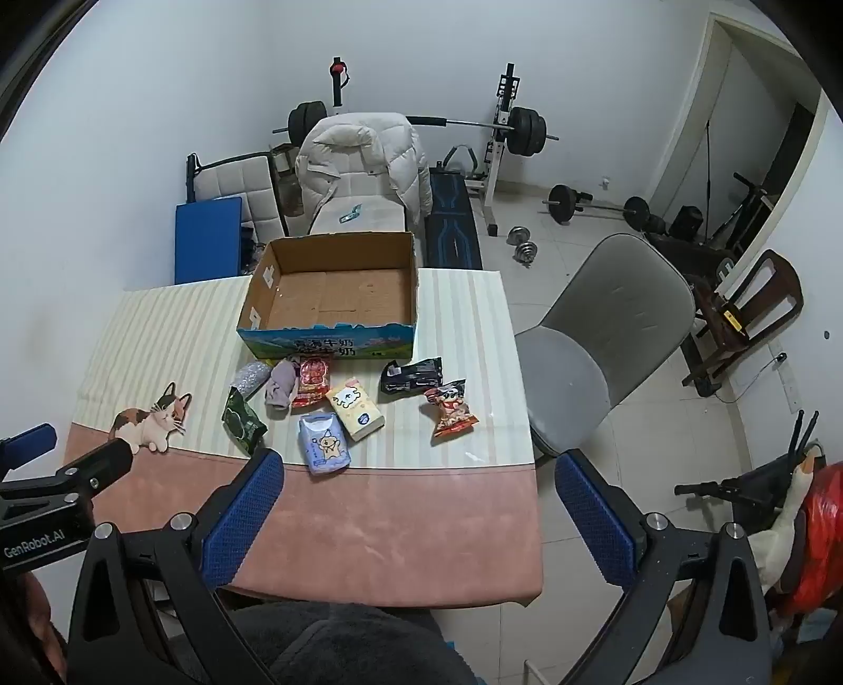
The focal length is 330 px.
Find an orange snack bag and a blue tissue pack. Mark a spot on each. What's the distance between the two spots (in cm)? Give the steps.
Orange snack bag: pixel (451, 411), depth ≈ 54.0 cm
Blue tissue pack: pixel (324, 443), depth ≈ 50.6 cm
Offset across the image ≈ 21.5 cm
Depth offset = 54.0 - 50.6 = 3.4 cm
Total distance = √(offset across the image² + depth offset²) = √(21.5² + 3.4²) = 21.8 cm
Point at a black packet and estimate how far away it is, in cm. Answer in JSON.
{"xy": [412, 374], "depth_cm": 59.3}
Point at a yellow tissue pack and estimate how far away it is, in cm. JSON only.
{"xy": [354, 411], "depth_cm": 52.8}
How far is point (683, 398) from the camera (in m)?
1.400
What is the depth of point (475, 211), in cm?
204.1
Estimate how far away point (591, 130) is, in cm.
168.6
